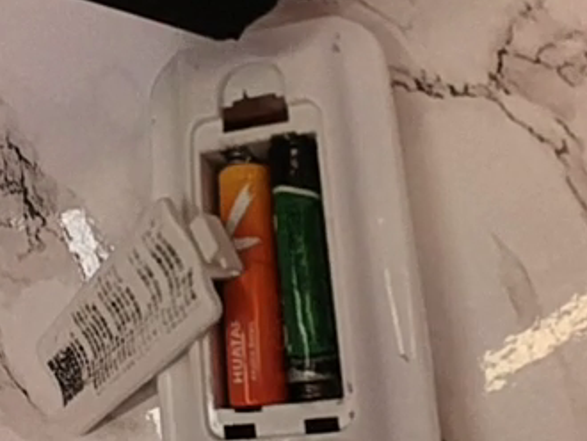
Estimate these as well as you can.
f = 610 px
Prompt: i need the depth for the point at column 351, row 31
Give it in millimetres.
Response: 112mm

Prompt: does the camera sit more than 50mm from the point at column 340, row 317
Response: yes

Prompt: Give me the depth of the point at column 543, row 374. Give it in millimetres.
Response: 105mm

